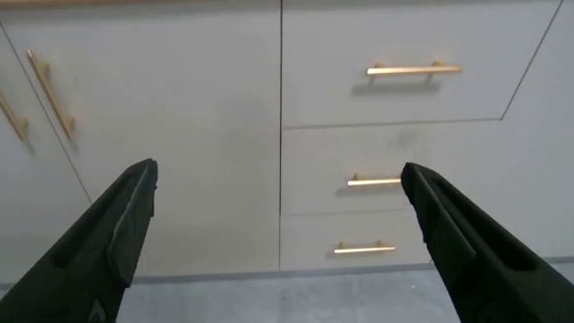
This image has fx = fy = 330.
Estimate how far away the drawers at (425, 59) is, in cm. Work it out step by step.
Real size ~ 37.4 cm
Endpoints: (283, 64), (531, 56)
Size in the image = sqrt((531 - 283)**2 + (64 - 56)**2) = 248 px
Distance from the camera = focal length * real size / size in the image = 330 * 37.4 / 248 = 49.8 cm
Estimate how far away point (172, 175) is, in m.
0.616
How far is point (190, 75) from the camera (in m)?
0.488
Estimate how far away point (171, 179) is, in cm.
62.2
